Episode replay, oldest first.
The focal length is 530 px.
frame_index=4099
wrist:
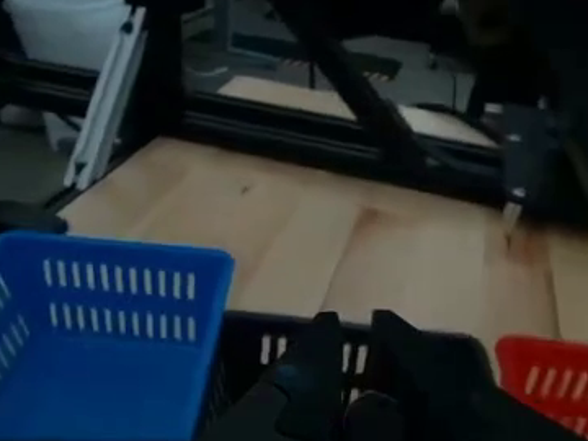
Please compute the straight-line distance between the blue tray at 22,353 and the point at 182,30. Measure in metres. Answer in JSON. {"estimate_m": 0.286}
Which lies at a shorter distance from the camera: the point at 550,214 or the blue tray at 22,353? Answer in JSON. {"estimate": "blue tray at 22,353"}
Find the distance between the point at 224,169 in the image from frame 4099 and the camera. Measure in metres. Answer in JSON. {"estimate_m": 0.436}
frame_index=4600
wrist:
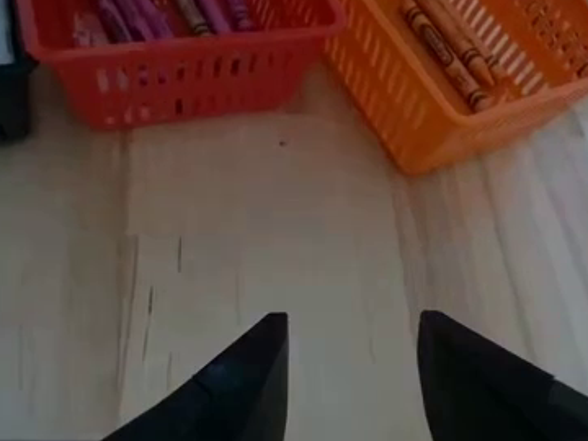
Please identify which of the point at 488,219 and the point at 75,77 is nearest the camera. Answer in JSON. {"estimate": "point at 75,77"}
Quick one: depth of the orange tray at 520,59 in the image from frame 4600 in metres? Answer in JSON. {"estimate_m": 0.277}
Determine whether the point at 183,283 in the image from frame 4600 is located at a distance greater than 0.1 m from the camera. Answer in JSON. {"estimate": true}
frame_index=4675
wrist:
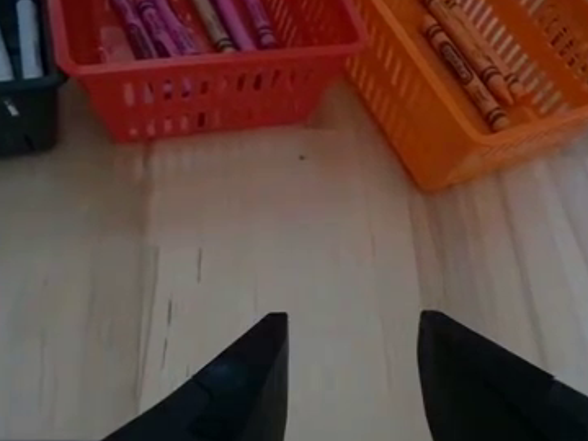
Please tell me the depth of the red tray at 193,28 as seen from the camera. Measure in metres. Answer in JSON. {"estimate_m": 0.269}
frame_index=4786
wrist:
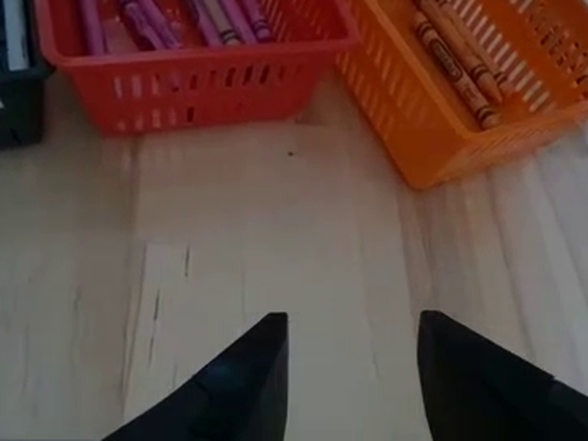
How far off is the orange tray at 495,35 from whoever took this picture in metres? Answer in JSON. {"estimate_m": 0.293}
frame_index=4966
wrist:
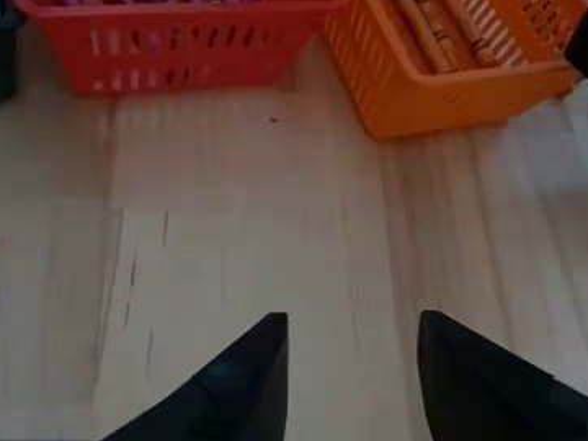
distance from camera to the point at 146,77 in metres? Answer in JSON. {"estimate_m": 0.213}
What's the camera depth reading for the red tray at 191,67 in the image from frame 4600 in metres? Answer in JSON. {"estimate_m": 0.200}
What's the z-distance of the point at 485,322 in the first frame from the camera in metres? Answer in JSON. {"estimate_m": 0.303}
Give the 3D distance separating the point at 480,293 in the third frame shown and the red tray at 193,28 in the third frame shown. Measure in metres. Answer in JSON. {"estimate_m": 0.189}
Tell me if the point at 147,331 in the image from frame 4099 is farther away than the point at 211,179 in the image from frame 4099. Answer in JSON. {"estimate": false}
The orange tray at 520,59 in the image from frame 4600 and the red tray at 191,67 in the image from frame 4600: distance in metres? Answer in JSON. {"estimate_m": 0.178}
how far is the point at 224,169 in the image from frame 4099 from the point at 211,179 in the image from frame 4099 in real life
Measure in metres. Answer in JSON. {"estimate_m": 0.019}
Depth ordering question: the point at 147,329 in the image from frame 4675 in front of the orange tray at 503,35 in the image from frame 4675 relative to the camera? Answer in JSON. {"estimate": true}
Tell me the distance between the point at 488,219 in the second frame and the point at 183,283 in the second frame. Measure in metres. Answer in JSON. {"estimate_m": 0.141}
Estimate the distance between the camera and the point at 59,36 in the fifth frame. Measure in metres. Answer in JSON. {"estimate_m": 0.179}
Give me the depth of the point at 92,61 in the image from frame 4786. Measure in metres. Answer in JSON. {"estimate_m": 0.179}
